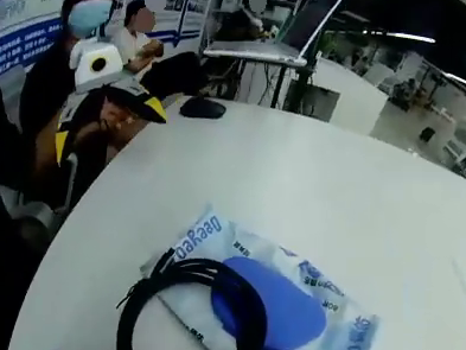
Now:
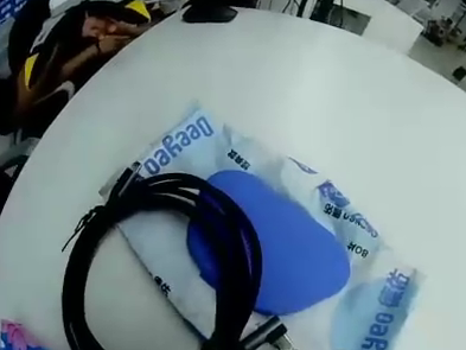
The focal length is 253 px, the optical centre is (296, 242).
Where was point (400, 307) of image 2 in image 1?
[365, 341]
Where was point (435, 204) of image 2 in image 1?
[393, 266]
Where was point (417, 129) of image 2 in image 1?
[377, 207]
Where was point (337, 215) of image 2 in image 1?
[313, 284]
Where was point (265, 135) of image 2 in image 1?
[257, 228]
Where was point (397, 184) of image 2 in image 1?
[360, 256]
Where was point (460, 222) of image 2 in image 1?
[416, 276]
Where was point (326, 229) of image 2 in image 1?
[306, 294]
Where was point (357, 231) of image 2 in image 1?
[329, 294]
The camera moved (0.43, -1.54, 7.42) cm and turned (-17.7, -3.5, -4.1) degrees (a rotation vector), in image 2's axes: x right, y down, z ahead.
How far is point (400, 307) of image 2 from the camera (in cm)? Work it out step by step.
Same point in image 1: (365, 341)
Lens distortion: too large to triangulate
Depth ≈ 14.9 cm
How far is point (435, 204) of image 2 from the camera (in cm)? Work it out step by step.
Same point in image 1: (393, 266)
Lens distortion: too large to triangulate
Depth ≈ 23.2 cm
